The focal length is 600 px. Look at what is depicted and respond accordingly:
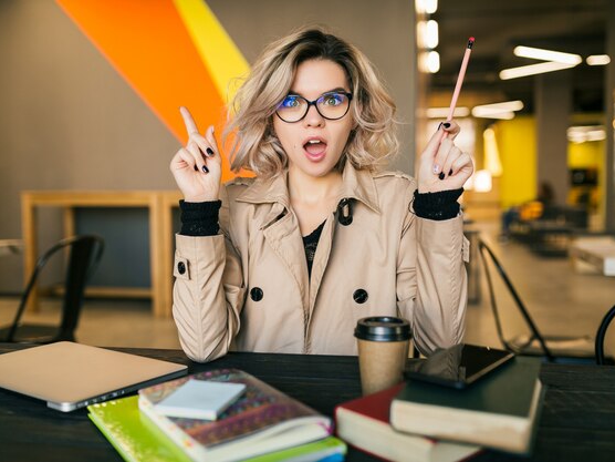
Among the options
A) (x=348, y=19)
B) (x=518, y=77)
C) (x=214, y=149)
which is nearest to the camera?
(x=214, y=149)

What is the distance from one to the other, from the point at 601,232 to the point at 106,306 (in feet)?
22.8

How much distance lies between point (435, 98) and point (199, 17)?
39.2 feet

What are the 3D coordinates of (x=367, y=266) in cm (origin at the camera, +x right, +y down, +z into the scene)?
(14, 8, 142)

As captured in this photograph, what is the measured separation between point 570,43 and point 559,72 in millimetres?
2623

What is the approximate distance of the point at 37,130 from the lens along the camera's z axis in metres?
5.54

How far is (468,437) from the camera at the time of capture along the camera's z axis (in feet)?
2.06

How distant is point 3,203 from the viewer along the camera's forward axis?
5.68 meters

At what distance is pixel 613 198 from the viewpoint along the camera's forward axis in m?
8.53

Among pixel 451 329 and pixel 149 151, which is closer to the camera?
pixel 451 329

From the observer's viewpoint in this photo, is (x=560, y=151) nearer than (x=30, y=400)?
No

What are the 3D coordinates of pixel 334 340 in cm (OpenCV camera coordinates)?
(6, 26, 140)

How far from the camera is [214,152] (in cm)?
124

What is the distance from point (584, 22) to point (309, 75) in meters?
9.16

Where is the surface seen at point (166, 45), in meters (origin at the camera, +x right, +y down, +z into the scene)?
(-1.21, -1.58, 5.15)

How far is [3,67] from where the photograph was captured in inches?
219

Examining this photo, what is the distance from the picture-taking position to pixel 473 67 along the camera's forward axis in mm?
12120

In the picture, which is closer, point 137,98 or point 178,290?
point 178,290

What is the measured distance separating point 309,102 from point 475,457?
92 centimetres

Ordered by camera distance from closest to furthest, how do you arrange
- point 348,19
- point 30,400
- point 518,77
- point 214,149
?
point 30,400 < point 214,149 < point 348,19 < point 518,77

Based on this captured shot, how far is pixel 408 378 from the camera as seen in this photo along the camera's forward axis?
0.73 meters

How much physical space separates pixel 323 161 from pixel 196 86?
13.1 feet

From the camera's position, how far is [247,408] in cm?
70
